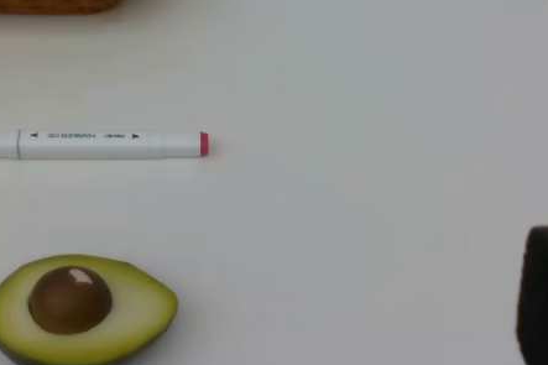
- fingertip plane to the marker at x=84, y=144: 12.1in.
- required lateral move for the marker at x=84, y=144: Left.
